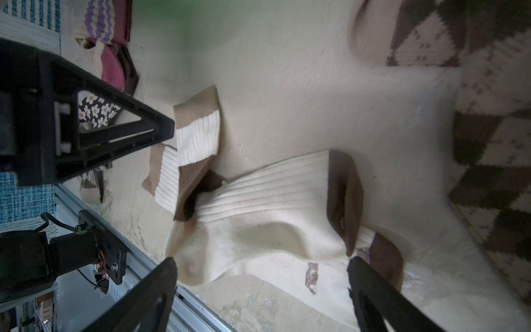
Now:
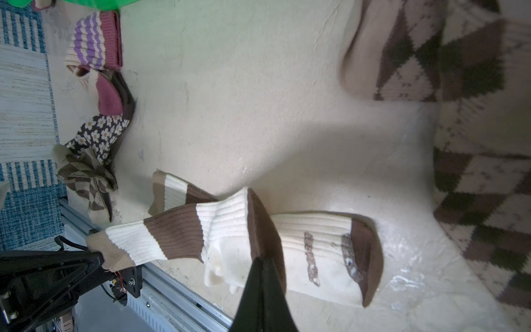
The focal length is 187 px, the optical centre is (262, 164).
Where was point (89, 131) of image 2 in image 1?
[89, 105]
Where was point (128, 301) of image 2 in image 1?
[109, 288]
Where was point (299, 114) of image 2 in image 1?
[303, 85]
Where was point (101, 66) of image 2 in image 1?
[109, 41]
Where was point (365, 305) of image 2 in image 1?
hidden
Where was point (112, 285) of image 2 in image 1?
[95, 272]
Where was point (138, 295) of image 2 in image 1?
[119, 282]
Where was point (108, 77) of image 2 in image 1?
[114, 51]
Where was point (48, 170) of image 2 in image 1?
hidden
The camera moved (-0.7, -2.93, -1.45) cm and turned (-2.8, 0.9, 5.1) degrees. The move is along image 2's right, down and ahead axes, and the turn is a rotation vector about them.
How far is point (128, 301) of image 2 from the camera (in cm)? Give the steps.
In image 1: (109, 288)
Lens distortion: small, but non-square pixels can throw off triangulation
Depth by eye ~ 38.8 cm
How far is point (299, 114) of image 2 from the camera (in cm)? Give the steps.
In image 1: (303, 85)
Lens distortion: small
Corrected for the turn = (303, 85) rotated by (2.8, -0.9, -5.1) degrees = (293, 71)
Shift in y = 71 - 114 = -43 px
Pixels from centre = 71 - 164 = -93 px
Depth = (focal length * move down - pixels from centre * move ahead) / shift = (187 * (-2.93) - (-93) * (-1.45)) / (-43) = (-547.91 - 134.85) / (-43) = -682.76 / (-43) = 15.9 cm
